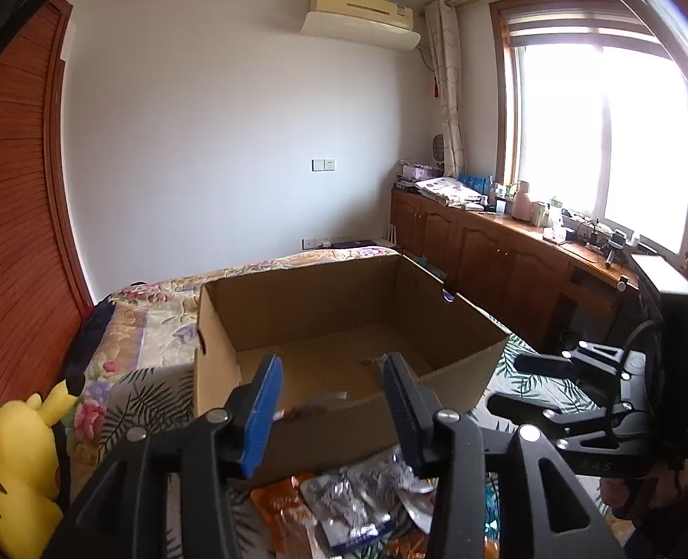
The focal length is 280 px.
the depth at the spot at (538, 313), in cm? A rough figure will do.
119 centimeters

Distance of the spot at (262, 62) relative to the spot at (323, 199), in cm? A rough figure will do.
115 centimeters

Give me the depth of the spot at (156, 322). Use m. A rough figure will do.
0.85 meters

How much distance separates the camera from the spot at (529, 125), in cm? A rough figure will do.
142 centimeters

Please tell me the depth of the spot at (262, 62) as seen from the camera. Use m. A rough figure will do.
1.45 meters

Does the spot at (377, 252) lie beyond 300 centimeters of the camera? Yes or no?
No

